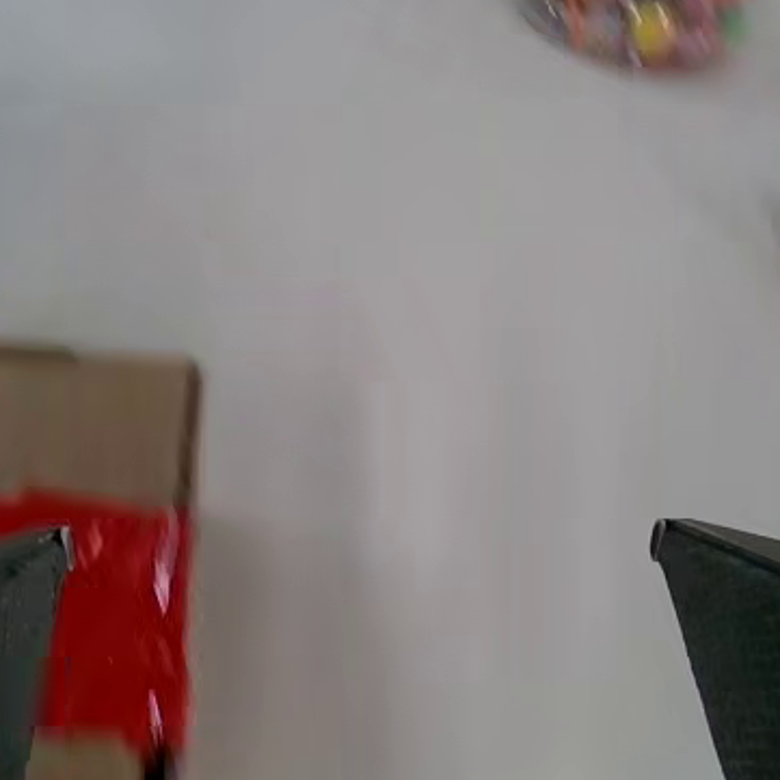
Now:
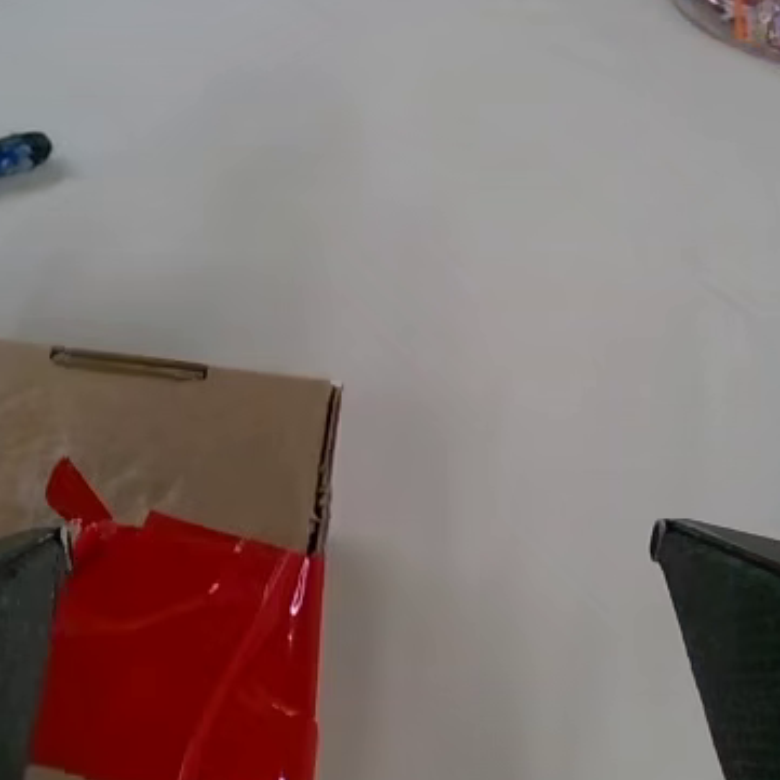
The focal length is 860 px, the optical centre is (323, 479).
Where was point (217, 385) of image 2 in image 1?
[83, 366]
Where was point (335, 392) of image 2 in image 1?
[197, 366]
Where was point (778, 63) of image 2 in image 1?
[611, 69]
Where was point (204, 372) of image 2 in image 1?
[71, 356]
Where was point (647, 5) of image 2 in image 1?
[493, 14]
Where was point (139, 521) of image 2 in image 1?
[9, 488]
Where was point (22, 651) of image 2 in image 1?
on the gripper
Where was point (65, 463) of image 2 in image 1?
out of view
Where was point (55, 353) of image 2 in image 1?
out of view
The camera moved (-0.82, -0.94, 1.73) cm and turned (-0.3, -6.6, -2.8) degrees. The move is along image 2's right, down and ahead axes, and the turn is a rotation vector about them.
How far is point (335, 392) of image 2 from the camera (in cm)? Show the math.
In image 1: (197, 366)
Lens distortion: small
Corrected for the turn = (197, 366) rotated by (0.3, 6.6, 2.8) degrees = (303, 359)
Disparity in y = 359 − 392 = -33 px
Pixels from centre = 359 − 479 = -120 px
Depth = (focal length × move down − pixels from centre × move ahead) ÷ disparity = (860 × (-0.94) − (-120) × 1.73) ÷ (-33) = (-808.4 − (-207.6)) ÷ (-33) = -600.8 ÷ (-33) = 18.2 cm
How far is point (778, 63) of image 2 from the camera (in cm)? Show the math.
In image 1: (611, 69)
Lens distortion: too large to triangulate
Depth ≈ 43.9 cm
